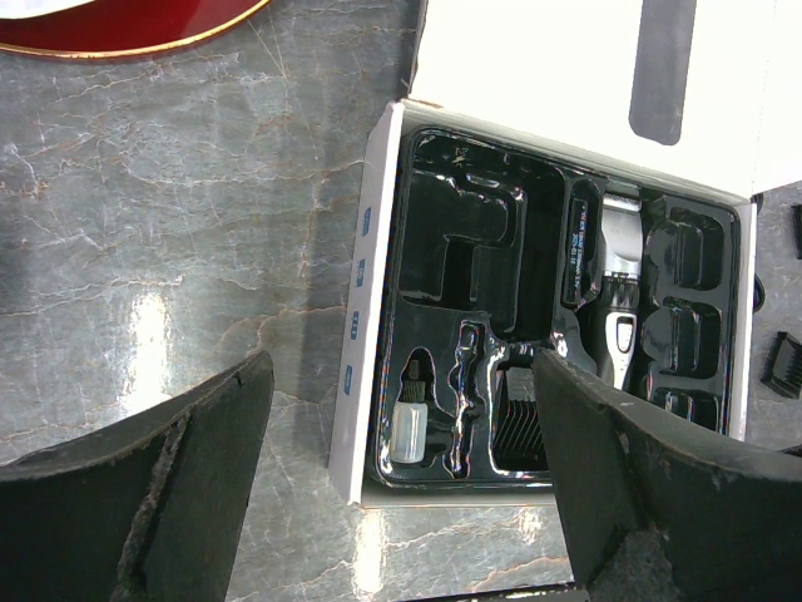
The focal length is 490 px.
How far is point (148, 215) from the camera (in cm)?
26.6
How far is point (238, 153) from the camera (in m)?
0.282
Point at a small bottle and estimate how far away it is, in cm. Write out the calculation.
Position in the image: (410, 413)
Edge pixels: (406, 463), (413, 360)
Size in the image = sqrt((413 - 406)^2 + (463 - 360)^2) = 103 px
Physical size: about 5.4 cm
Depth = focal length * physical size / size in the image = 490 * 5.4 / 103 = 25.7 cm
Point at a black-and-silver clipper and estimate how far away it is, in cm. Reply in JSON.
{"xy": [614, 319], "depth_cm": 31.0}
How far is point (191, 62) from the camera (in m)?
0.275
